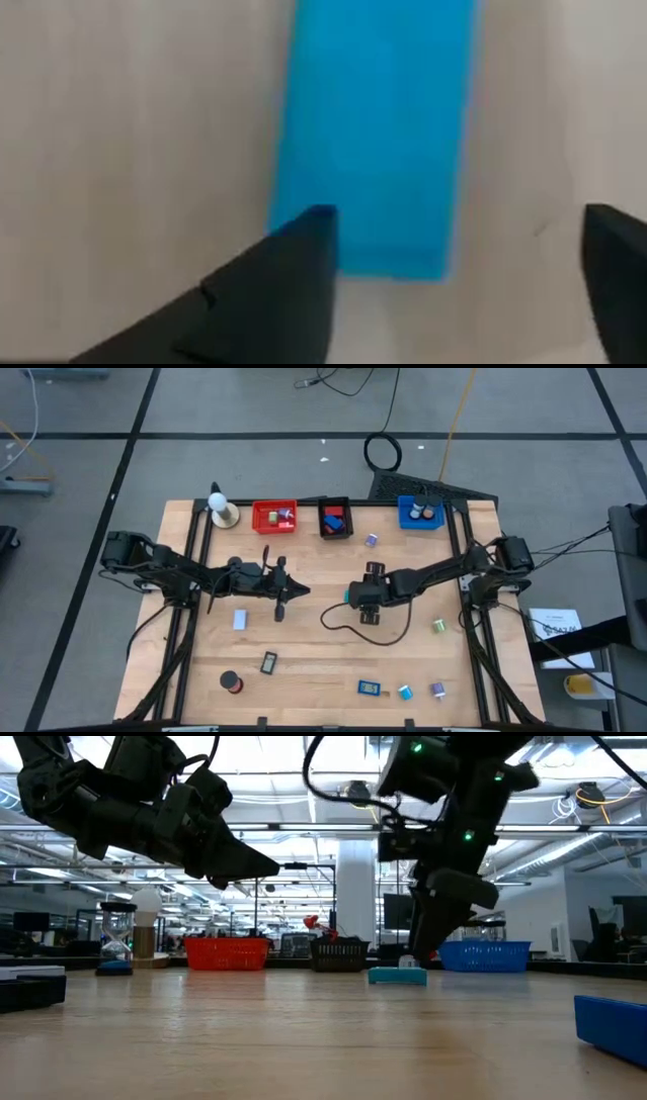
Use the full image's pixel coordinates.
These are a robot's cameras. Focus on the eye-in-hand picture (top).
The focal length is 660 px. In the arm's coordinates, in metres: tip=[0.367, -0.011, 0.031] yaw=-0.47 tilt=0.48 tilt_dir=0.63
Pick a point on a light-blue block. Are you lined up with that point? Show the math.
Light-blue block: pixel (377, 106)
Where the gripper would land: (429, 220)
Error right in the picture ≈ -0.011 m
Error up in the picture ≈ 0.022 m
Picture right, in the arm's axes = (cos(yaw), sin(yaw)) = (cos(-0.47), sin(-0.47)) = (0.892, -0.453)
Picture up, in the arm's axes = (-sin(yaw), cos(yaw)) = (0.453, 0.892)
Move = error right × picture right + error up × picture up = -0.011 × (0.892, -0.453) + 0.022 × (0.453, 0.892) = (0.000, 0.025) m
New position = tip + move = (0.367, -0.011) + (0.000, 0.025) = (0.367, 0.014) m
Length of the move = √(0.000² + 0.025²) = 0.025 m
Lined up (within 0.02 m)? 0.025 ≥ 0.02, so no
